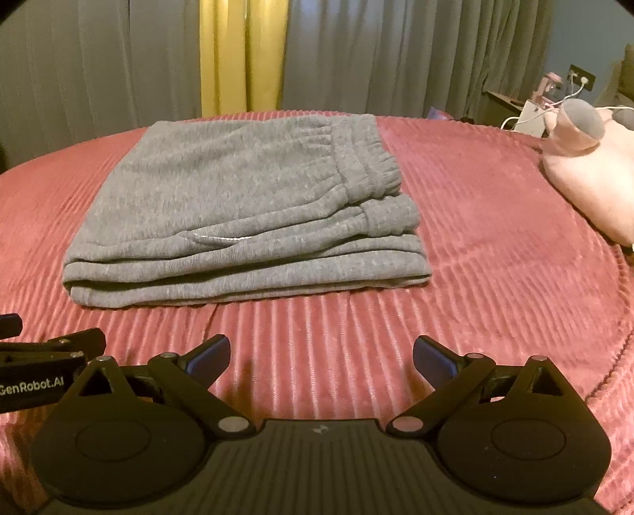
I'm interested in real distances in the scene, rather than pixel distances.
Query: The point at (147, 259) is how far from the point at (560, 356)?
Result: 36 cm
Query: The point at (561, 336) is how far from the point at (103, 255)?
Result: 40 cm
Query: The point at (276, 104) is how far from the point at (102, 403)?
Result: 109 cm
Query: Which one is less deep in the scene, the point at (561, 336) or the point at (276, 104)?
Result: The point at (561, 336)
